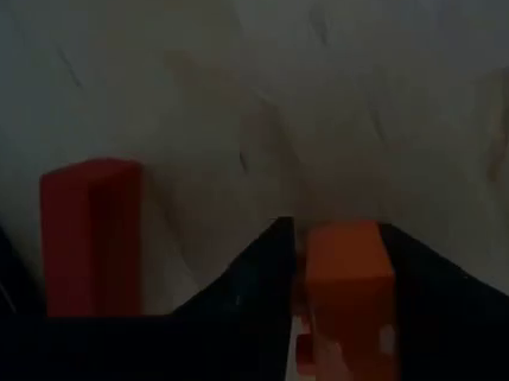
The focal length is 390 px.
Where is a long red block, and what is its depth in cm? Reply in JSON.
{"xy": [89, 190], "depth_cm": 9.3}
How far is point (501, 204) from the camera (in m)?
0.100
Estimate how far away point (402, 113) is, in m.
0.099
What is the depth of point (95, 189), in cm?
9.4
